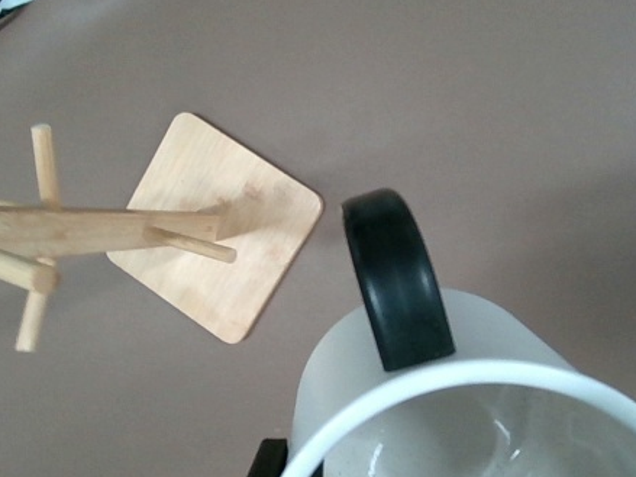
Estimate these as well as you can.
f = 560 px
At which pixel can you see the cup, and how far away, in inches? (507, 463), 7 inches
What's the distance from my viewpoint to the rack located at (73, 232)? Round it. ~12 inches
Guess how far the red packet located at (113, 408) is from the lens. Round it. not found
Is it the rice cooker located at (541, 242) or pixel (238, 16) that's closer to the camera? rice cooker not found
